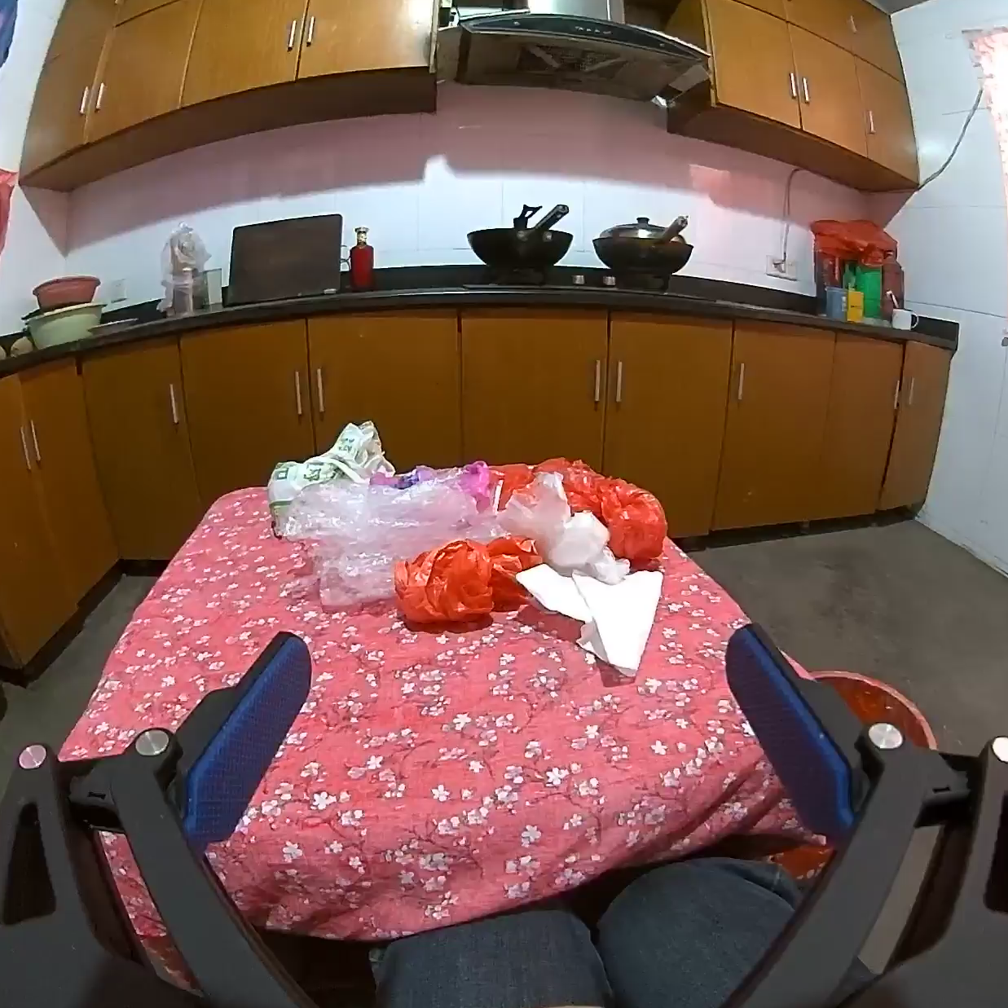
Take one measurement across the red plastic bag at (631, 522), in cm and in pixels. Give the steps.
Actual size ≈ 6.9 cm
Endpoints: (627, 559), (636, 486)
Size in pixels = √((636 − 627)² + (559 − 486)²) = 74 px
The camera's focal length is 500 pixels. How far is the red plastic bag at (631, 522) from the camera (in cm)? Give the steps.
Depth = focal length × actual size ÷ size in pixels = 500 × 6.9 ÷ 74 = 46.6 cm
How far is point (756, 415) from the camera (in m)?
1.374
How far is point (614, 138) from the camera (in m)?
1.520
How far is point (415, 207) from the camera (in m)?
1.521
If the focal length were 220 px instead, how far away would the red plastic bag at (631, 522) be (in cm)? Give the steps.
Depth = focal length × actual size ÷ size in pixels = 220 × 6.9 ÷ 74 = 20.5 cm
